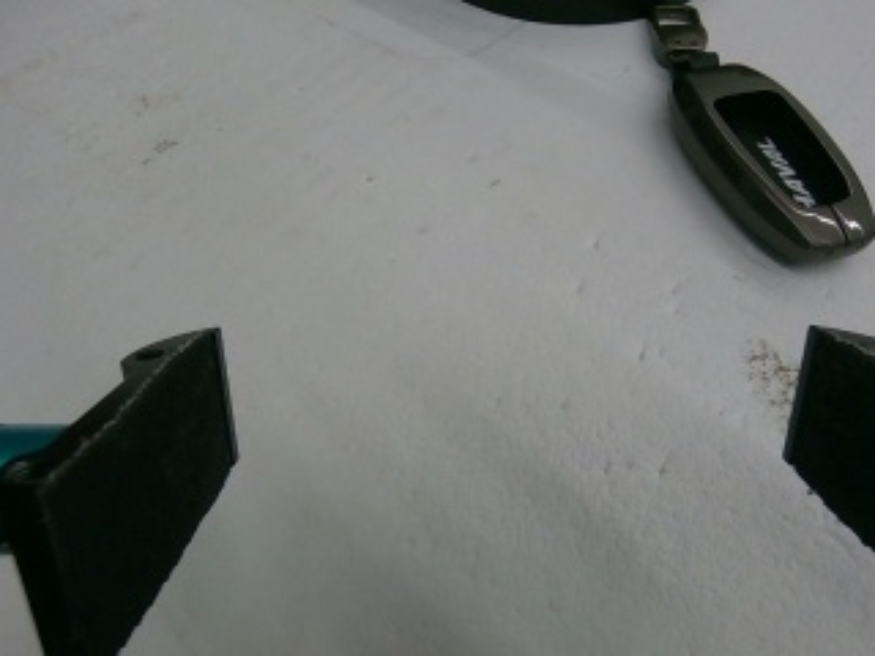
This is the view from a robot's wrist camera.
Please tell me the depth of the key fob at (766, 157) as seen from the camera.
approximately 19.6 centimetres
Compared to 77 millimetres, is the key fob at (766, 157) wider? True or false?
false
